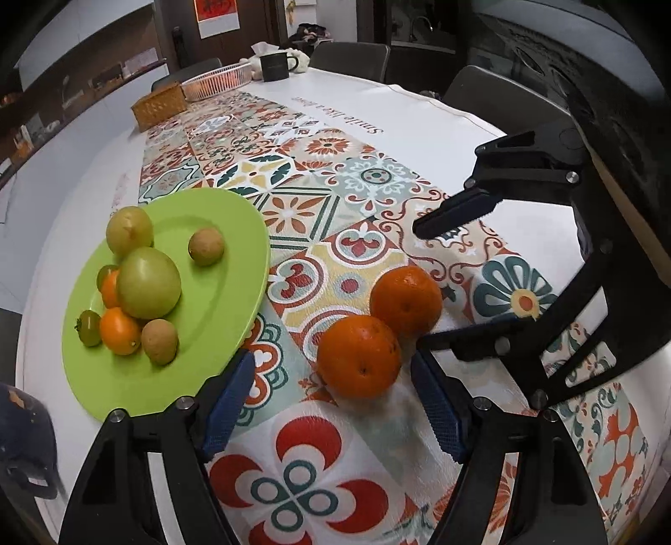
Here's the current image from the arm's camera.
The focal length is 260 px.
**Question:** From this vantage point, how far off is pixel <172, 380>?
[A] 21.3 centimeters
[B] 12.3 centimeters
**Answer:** B

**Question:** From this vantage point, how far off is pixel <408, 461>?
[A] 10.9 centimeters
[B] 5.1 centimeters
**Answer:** A

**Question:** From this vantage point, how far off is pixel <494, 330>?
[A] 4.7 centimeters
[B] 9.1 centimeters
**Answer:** B

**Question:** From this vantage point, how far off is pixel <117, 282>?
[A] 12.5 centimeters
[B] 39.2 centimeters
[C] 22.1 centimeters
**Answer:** A

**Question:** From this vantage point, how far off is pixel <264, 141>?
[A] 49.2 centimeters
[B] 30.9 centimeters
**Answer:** B

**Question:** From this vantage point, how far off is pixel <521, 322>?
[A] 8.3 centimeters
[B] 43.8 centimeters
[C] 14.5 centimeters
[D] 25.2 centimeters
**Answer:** A

